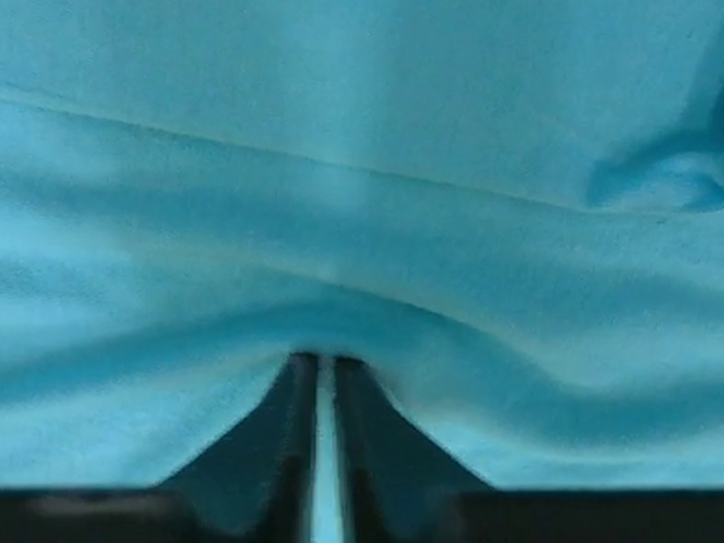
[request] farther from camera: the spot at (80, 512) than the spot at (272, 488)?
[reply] No.
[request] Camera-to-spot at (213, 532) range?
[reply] 40 millimeters.
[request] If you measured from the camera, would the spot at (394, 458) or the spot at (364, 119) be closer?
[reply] The spot at (394, 458).
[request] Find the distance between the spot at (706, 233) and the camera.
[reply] 127 millimeters.
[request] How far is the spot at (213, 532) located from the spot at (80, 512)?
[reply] 9 millimeters.
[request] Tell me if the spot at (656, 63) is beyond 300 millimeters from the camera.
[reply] No.
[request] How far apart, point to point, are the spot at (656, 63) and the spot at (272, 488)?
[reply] 85 millimeters.
